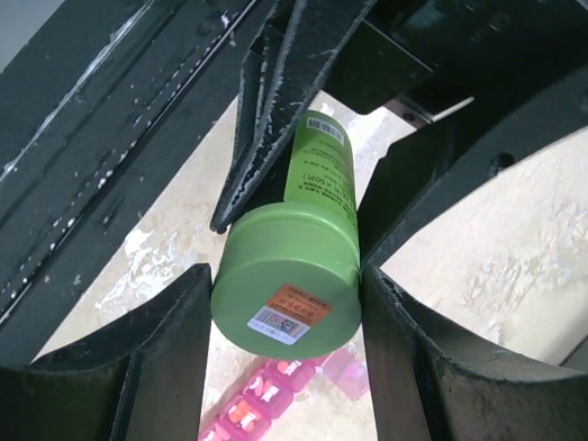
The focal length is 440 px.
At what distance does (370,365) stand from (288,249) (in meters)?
0.043

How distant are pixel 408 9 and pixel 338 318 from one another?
10.2cm

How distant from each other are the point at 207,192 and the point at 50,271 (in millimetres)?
142

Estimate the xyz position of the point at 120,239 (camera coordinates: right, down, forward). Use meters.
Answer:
(-0.144, 0.016, 0.368)

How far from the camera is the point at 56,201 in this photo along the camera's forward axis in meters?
0.352

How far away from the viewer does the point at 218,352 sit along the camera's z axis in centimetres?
38.4

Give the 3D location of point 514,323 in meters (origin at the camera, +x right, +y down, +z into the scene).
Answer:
(0.223, 0.104, 0.445)

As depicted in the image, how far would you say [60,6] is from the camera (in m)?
0.346

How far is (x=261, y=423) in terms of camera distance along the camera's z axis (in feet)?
1.222

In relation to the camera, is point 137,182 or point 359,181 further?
point 359,181

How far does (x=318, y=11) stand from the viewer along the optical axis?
125 mm

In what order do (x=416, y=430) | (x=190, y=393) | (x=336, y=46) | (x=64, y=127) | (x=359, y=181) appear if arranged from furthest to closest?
(x=359, y=181)
(x=64, y=127)
(x=336, y=46)
(x=190, y=393)
(x=416, y=430)

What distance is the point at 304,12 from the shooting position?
0.126 meters

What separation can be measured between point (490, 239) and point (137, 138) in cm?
34.4

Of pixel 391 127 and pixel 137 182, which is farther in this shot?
pixel 391 127

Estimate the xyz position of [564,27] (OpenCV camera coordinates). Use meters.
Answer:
(0.077, -0.055, 0.124)

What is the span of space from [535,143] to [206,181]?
28.4 centimetres

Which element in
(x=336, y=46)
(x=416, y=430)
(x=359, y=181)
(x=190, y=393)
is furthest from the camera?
(x=359, y=181)

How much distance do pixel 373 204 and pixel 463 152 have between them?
4.7cm

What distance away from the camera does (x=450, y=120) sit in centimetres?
16.8

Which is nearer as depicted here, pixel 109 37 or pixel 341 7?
pixel 341 7

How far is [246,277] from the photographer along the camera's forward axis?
0.132 metres

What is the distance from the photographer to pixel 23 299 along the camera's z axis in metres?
0.351
